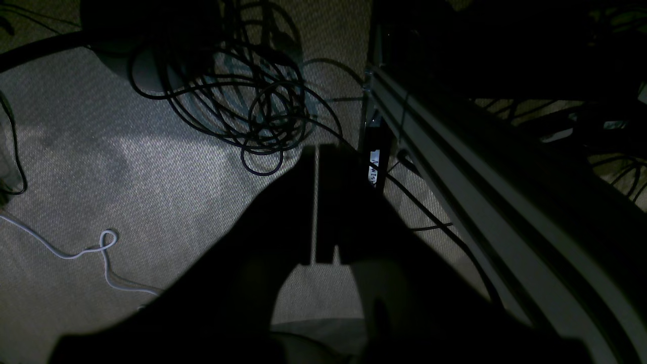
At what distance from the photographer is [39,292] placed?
40.17 inches

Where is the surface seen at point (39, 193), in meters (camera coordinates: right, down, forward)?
(-0.869, 0.027, 0.808)

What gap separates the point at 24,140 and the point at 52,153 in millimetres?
74

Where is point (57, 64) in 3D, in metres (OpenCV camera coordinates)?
(-0.641, -0.283, 0.635)

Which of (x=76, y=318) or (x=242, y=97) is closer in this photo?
(x=242, y=97)

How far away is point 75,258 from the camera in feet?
3.068

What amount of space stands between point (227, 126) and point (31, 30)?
1.500 feet

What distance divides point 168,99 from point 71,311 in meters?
1.037

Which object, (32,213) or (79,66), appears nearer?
(79,66)

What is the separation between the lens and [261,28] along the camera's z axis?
0.631 metres

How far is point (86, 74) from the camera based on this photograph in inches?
25.38

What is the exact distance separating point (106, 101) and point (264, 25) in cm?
43.8

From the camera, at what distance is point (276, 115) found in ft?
2.380

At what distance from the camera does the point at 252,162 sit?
2.582ft

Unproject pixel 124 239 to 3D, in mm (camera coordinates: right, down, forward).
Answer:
(-678, 183, 905)

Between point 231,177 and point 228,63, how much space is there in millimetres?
304

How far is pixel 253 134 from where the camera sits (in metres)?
0.749

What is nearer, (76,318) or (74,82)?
(74,82)

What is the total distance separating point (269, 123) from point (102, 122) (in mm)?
429

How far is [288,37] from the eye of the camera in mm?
643

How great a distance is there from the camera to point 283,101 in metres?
0.709
